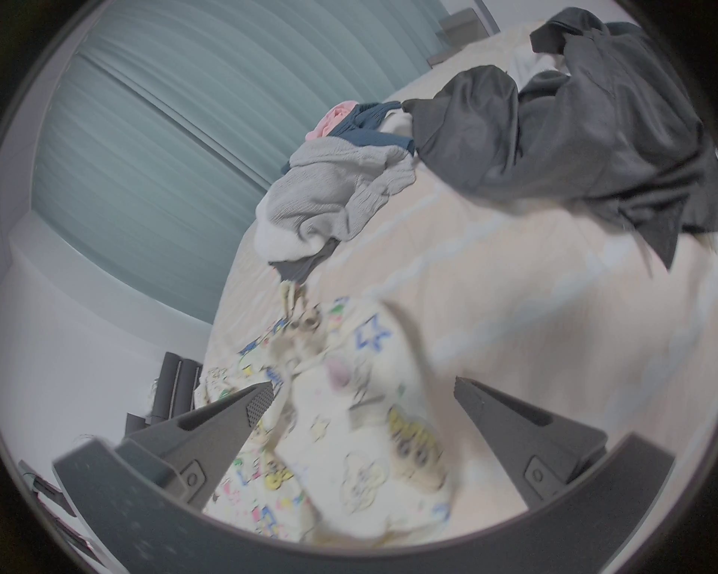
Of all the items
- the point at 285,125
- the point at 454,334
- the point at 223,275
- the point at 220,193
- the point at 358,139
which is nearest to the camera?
the point at 454,334

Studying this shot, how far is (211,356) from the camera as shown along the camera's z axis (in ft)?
1.519

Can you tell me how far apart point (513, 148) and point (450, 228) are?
0.289ft

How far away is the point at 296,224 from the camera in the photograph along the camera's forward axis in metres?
0.231

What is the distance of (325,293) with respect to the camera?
22.6 centimetres

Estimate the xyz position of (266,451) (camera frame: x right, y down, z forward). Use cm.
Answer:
(-9.2, 16.4, 14.4)

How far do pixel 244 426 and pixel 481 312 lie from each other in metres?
0.140

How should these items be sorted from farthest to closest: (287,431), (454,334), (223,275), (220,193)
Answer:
(223,275)
(220,193)
(287,431)
(454,334)

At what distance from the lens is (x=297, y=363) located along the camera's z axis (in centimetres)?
16.5

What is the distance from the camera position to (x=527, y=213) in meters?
0.109

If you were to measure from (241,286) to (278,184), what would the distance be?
0.383m

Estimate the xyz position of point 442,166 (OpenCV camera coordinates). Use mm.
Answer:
(91, -133, 180)

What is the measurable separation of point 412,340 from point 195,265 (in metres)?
1.925

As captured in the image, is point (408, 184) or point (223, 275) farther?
point (223, 275)

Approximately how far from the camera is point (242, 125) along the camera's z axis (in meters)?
0.805

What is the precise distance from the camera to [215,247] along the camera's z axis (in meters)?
1.321

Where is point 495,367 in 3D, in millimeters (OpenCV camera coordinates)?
(77, 46, 91)

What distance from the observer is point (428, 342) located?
0.124 meters

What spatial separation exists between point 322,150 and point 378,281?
7.48 inches

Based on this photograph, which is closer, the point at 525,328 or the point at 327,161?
the point at 525,328

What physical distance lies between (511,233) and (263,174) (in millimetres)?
1352

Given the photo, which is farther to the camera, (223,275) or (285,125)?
(223,275)

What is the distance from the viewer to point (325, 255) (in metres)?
0.263
